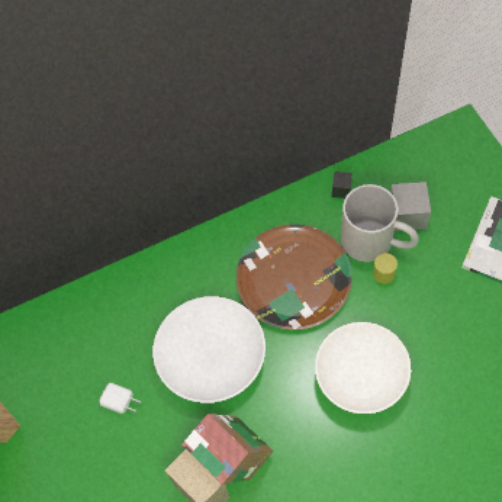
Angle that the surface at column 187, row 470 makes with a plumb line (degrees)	90
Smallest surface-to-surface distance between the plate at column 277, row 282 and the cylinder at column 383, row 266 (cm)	3
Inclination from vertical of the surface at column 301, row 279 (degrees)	90
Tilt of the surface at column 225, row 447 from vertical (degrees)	71
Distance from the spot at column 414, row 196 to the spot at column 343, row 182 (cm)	11
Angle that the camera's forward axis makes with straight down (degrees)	26
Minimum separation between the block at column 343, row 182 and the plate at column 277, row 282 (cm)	6
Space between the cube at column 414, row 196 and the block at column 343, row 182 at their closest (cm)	6
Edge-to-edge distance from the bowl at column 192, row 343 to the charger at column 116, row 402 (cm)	4
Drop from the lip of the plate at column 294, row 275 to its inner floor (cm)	1
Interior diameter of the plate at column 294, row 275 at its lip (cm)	15
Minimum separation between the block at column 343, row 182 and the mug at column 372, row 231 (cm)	3
